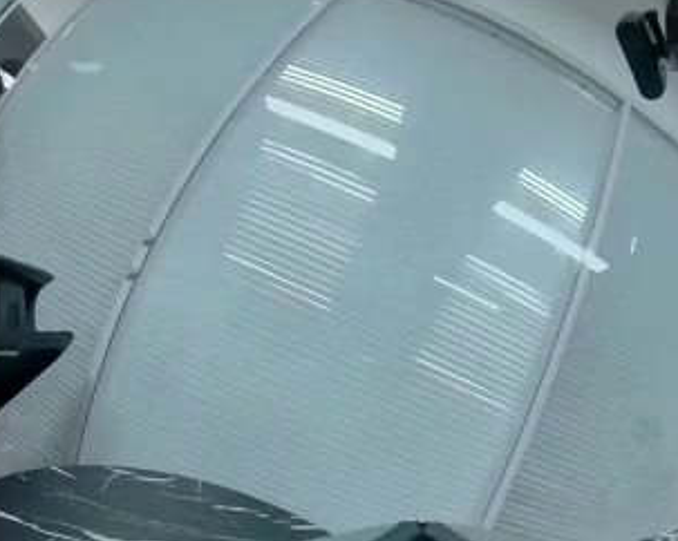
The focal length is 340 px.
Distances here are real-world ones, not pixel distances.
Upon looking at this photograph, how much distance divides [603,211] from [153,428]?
1431mm

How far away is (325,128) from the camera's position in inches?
38.55

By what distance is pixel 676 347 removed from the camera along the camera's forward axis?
0.745m

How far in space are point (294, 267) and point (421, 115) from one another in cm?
58.3

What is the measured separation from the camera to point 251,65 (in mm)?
1054

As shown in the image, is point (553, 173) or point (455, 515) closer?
point (455, 515)

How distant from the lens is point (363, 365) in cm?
78.9

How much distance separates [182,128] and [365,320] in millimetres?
775

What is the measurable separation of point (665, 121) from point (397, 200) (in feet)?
4.051

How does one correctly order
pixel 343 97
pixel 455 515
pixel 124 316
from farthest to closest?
pixel 343 97 → pixel 124 316 → pixel 455 515

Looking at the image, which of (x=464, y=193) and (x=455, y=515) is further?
(x=464, y=193)

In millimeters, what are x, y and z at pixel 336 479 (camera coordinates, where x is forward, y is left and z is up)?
(713, 24, -494)

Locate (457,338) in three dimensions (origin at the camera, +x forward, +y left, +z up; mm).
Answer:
(795, -294, -164)

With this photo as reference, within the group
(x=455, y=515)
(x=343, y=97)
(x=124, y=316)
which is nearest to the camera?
(x=455, y=515)

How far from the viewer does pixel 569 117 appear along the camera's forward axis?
99.4cm

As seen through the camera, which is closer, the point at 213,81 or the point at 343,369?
the point at 343,369

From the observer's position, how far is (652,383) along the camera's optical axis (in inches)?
28.27

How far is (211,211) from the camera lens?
92.3 cm

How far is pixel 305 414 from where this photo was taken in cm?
76.3

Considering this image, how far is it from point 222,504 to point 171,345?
40.6cm

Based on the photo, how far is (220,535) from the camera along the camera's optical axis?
1.650ft

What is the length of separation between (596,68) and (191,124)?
1441 millimetres

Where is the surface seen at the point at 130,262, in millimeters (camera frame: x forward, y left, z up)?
(885, 552, 41)
